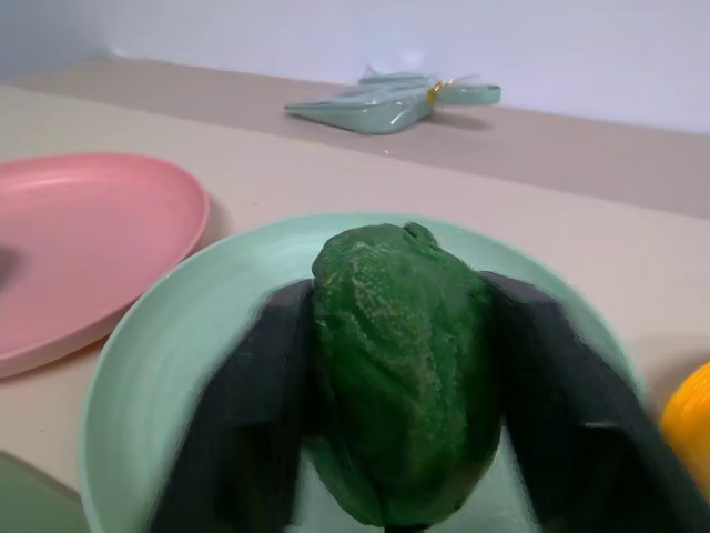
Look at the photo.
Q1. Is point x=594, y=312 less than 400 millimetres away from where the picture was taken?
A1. Yes

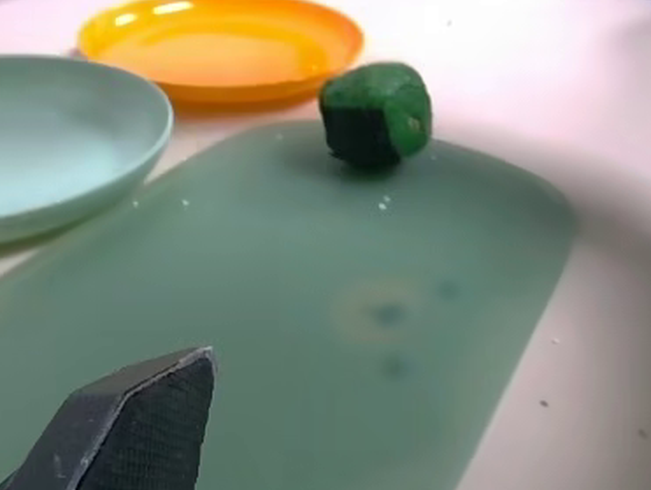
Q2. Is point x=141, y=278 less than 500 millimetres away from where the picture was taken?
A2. Yes

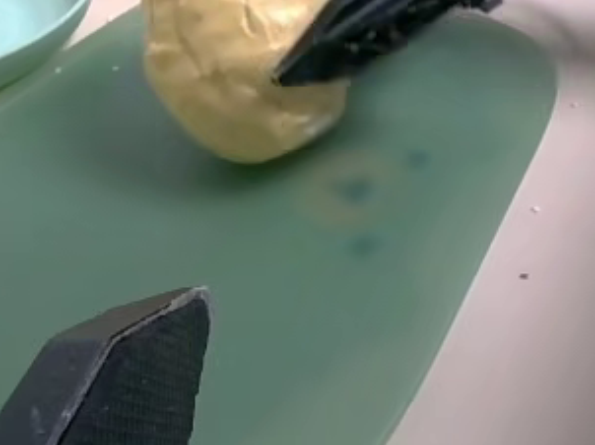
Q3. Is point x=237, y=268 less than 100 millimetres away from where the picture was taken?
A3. No

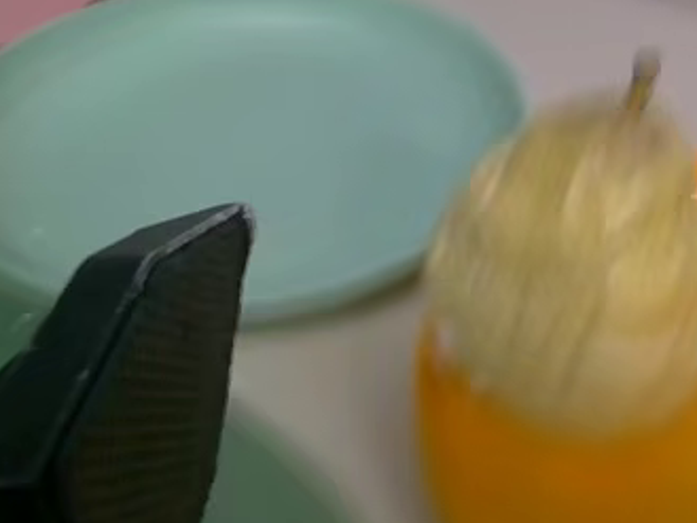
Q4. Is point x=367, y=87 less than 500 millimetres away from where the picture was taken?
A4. Yes

